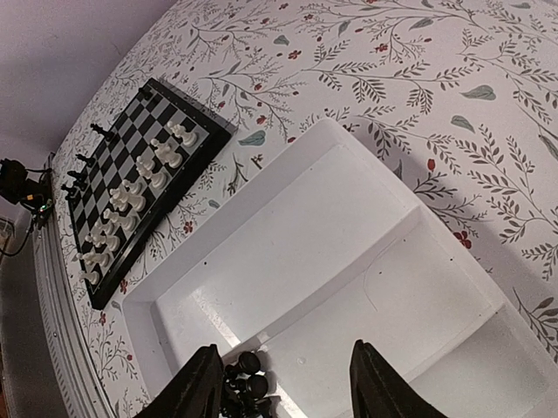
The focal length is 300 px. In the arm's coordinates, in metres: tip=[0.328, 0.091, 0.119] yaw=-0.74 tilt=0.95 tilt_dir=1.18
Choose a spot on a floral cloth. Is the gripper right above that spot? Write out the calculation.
Floral cloth: pixel (445, 84)
Spot straight below the gripper: (355, 342)
Offset right in the picture ~ 0.112 m
Offset up in the picture ~ 0.198 m
Picture right, in the arm's axes = (cos(yaw), sin(yaw)) = (cos(-0.74), sin(-0.74)) = (0.738, -0.674)
Picture up, in the arm's axes = (-sin(yaw), cos(yaw)) = (0.674, 0.738)
Move = offset right * picture right + offset up * picture up = 0.112 * (0.738, -0.674) + 0.198 * (0.674, 0.738) = (0.216, 0.071) m
Goal = tip + move = (0.328, 0.091) + (0.216, 0.071) = (0.544, 0.162) m
Distance to move = sqrt(0.216**2 + 0.071**2) = 0.227 m
Lined up (within 0.02 m)? 0.227 >= 0.02, so no
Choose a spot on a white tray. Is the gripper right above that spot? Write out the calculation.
White tray: pixel (324, 256)
Spot straight below the gripper: (355, 342)
Offset right in the picture ~ -0.018 m
Offset up in the picture ~ 0.066 m
Picture right, in the arm's axes = (cos(yaw), sin(yaw)) = (cos(-0.74), sin(-0.74)) = (0.738, -0.674)
Picture up, in the arm's axes = (-sin(yaw), cos(yaw)) = (0.674, 0.738)
Move = offset right * picture right + offset up * picture up = -0.018 * (0.738, -0.674) + 0.066 * (0.674, 0.738) = (0.031, 0.061) m
Goal = tip + move = (0.328, 0.091) + (0.031, 0.061) = (0.359, 0.152) m
Distance to move = sqrt(0.031**2 + 0.061**2) = 0.068 m
Lined up (within 0.02 m)? 0.068 >= 0.02, so no
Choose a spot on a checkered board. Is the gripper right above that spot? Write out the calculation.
Checkered board: pixel (142, 121)
Spot straight below the gripper: (355, 342)
Offset right in the picture ~ -0.281 m
Offset up in the picture ~ 0.303 m
Picture right, in the arm's axes = (cos(yaw), sin(yaw)) = (cos(-0.74), sin(-0.74)) = (0.738, -0.674)
Picture up, in the arm's axes = (-sin(yaw), cos(yaw)) = (0.674, 0.738)
Move = offset right * picture right + offset up * picture up = -0.281 * (0.738, -0.674) + 0.303 * (0.674, 0.738) = (-0.003, 0.413) m
Goal = tip + move = (0.328, 0.091) + (-0.003, 0.413) = (0.325, 0.504) m
Distance to move = sqrt((-0.003)**2 + 0.413**2) = 0.413 m
Lined up (within 0.02 m)? 0.413 >= 0.02, so no
